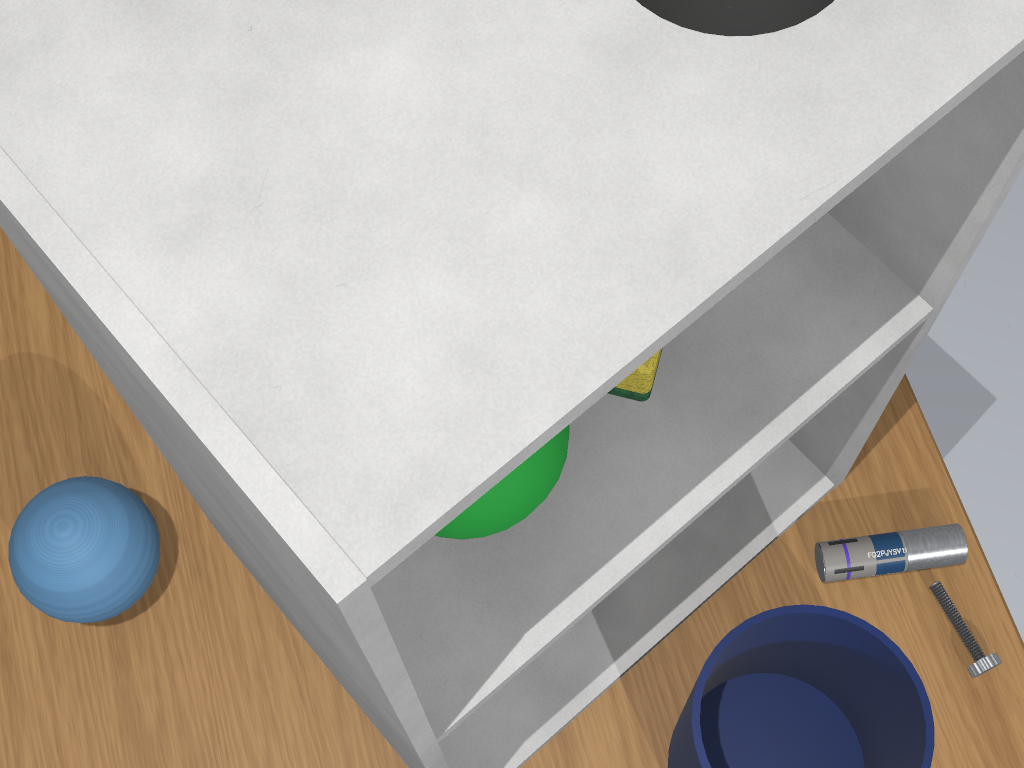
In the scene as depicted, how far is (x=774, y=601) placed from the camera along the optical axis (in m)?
0.650

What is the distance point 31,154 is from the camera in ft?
1.014

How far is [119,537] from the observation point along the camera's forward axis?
611mm

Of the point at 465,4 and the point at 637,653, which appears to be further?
the point at 637,653

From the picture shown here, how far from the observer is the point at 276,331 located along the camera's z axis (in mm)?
291

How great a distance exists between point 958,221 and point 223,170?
0.246 meters

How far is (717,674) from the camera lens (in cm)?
59.5

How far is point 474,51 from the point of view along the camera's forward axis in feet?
1.039

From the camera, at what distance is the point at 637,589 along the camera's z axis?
2.121 feet

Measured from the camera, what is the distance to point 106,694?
64.1 cm

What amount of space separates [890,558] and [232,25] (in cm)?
42.4

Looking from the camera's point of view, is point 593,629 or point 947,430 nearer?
point 593,629

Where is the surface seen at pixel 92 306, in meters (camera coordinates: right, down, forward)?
(-0.086, -0.016, 0.294)

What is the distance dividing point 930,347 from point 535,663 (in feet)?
2.954

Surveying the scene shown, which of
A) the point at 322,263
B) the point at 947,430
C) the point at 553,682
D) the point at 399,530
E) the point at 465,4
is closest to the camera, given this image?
the point at 399,530

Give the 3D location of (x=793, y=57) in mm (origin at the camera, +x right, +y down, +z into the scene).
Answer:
(62, -72, 314)

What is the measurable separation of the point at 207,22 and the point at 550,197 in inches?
3.52

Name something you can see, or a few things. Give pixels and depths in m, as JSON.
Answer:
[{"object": "ball", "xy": [84, 549], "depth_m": 0.603}, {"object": "bolt", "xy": [966, 636], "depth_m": 0.633}]
